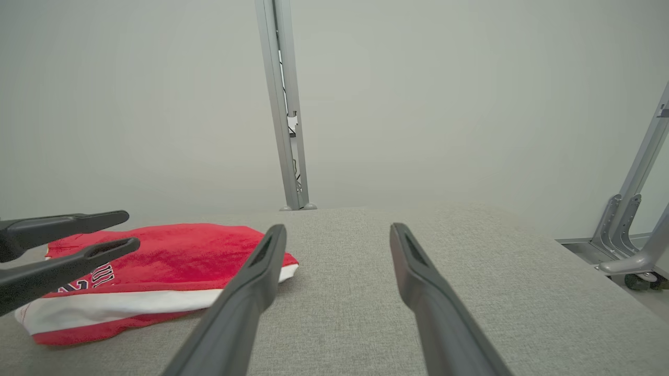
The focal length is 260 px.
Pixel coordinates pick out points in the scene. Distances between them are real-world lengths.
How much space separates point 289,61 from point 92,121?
530mm

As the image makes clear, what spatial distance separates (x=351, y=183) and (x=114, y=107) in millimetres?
639

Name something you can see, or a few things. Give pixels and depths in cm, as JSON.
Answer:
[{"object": "garment", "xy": [167, 261], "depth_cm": 25.8}]

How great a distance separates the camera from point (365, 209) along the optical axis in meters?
0.459

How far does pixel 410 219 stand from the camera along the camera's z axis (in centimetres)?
41.3

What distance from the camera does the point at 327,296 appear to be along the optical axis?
0.261 metres

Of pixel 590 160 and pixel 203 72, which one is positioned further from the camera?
pixel 590 160

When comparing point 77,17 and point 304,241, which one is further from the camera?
point 77,17

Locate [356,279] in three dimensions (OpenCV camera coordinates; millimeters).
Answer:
(24, 79, 284)

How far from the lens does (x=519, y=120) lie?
67.3 centimetres

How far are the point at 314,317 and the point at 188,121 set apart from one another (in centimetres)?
63.3

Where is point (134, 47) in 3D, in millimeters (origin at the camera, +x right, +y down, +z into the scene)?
(-466, -372, 577)

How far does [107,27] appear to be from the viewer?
556mm

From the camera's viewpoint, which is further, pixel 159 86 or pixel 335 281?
pixel 159 86

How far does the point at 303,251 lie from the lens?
333 mm

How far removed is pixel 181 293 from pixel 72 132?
2.393 feet

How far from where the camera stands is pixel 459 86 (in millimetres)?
640

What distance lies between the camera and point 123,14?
54.8 centimetres
